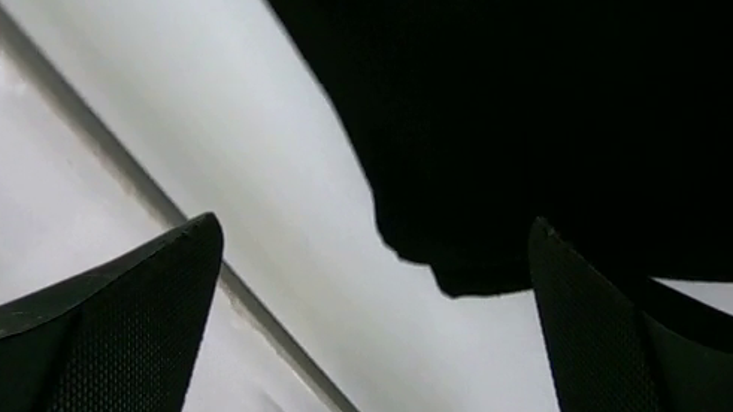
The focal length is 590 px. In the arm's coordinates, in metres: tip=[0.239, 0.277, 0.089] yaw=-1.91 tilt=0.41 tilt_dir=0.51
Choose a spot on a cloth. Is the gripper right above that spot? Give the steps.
Cloth: at (578, 21)
Going straight down, the gripper lands at: (445, 95)
Gap right in the image ≈ 0.041 m
Gap up in the image ≈ 0.032 m
Image right, in the arm's axes = (cos(yaw), sin(yaw)) = (cos(-1.91), sin(-1.91)) = (-0.333, -0.943)
Image up, in the arm's axes = (-sin(yaw), cos(yaw)) = (0.943, -0.333)
Move = gap right × image right + gap up × image up = 0.041 × (-0.333, -0.943) + 0.032 × (0.943, -0.333) = (0.017, -0.049) m
Target = tip + move = (0.239, 0.277) + (0.017, -0.049) = (0.256, 0.228) m
Length of the move = √(0.017² + (-0.049)²) = 0.052 m
Lined up (within 0.02 m)? 0.052 ≥ 0.02, so no
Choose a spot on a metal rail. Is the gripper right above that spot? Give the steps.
Metal rail: at (132, 188)
Going straight down, the gripper lands at: (445, 95)
Gap right in the image ≈ -0.165 m
Gap up in the image ≈ -0.087 m
Image right, in the arm's axes = (cos(yaw), sin(yaw)) = (cos(-1.91), sin(-1.91)) = (-0.333, -0.943)
Image up, in the arm's axes = (-sin(yaw), cos(yaw)) = (0.943, -0.333)
Move = gap right × image right + gap up × image up = -0.165 × (-0.333, -0.943) + (-0.087) × (0.943, -0.333) = (-0.027, 0.185) m
Target = tip + move = (0.239, 0.277) + (-0.027, 0.185) = (0.212, 0.462) m
Length of the move = √((-0.027)² + 0.185²) = 0.187 m
Lined up (within 0.02 m)? 0.187 ≥ 0.02, so no
